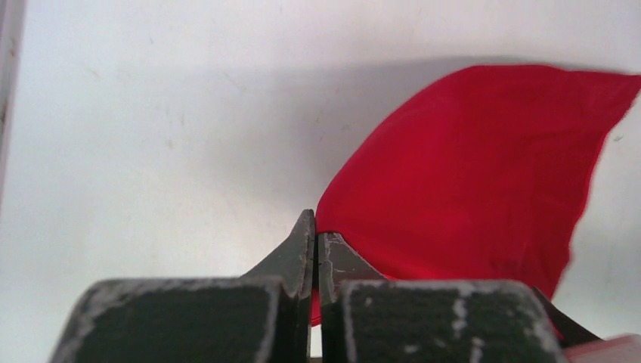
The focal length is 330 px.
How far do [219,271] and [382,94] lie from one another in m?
0.28

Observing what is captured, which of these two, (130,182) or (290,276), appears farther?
(130,182)

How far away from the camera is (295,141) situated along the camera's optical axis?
386 mm

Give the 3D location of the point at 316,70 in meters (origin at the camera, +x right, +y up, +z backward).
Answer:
(-0.007, 0.139, -0.401)

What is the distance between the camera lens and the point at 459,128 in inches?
15.68

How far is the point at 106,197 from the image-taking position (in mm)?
357

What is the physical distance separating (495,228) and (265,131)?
0.971 ft

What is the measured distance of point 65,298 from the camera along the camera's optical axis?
339 mm

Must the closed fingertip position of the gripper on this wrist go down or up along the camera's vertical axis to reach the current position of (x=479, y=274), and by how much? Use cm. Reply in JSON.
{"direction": "down", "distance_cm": 8.8}

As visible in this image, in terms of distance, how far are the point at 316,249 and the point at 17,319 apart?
405 millimetres

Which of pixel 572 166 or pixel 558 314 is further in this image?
pixel 572 166

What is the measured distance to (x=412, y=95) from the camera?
0.41 meters

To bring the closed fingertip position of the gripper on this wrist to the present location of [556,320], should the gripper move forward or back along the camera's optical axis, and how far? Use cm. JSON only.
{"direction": "forward", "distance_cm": 11.9}

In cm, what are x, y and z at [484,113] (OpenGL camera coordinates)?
(20.4, 8.7, -40.6)

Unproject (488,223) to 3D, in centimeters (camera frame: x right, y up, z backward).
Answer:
(19.8, -4.8, -38.4)

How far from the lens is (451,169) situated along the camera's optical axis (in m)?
0.39

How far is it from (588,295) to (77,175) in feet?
2.02

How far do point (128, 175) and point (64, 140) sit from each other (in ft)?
0.27

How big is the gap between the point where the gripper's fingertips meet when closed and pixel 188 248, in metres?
0.26

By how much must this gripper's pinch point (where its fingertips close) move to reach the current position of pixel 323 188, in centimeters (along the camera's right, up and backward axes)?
(0.4, 1.1, -23.2)

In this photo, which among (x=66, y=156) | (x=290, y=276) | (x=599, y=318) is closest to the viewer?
(x=290, y=276)

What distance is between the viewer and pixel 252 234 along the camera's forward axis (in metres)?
0.37

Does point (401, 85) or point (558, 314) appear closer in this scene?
point (558, 314)

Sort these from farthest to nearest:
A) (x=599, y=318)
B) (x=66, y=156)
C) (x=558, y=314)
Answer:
1. (x=599, y=318)
2. (x=66, y=156)
3. (x=558, y=314)

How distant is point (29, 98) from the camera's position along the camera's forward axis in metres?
0.36

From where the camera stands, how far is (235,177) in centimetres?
37.3

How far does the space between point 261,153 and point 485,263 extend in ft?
0.96
